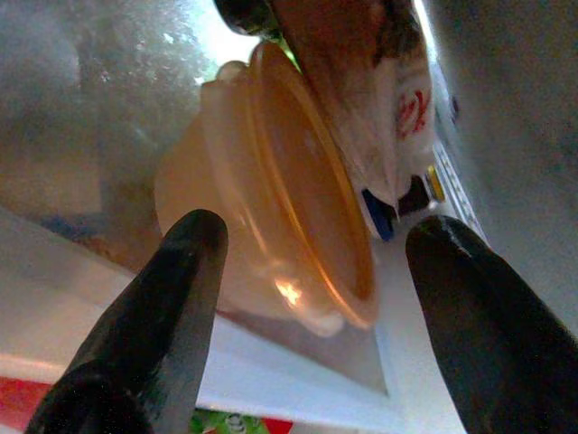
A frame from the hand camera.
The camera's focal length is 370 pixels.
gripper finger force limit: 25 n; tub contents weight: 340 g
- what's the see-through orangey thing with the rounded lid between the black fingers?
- a plastic tub with a lid
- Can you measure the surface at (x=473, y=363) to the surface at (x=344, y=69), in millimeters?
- 209 millimeters
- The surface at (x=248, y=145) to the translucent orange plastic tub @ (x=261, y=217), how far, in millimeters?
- 27 millimeters
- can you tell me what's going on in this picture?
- a gripper with two black fingers is reaching around a lidded, orange-tinted plastic tub that sits tilted among other items in what looks like a fridge or a shelf compartment.
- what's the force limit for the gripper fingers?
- the gripper fingers have a force limit of 25 n.
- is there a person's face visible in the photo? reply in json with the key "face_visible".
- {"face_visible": false}
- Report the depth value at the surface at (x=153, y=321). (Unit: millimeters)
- 62 millimeters
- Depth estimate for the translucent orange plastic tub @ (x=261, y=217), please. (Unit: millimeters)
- 136 millimeters
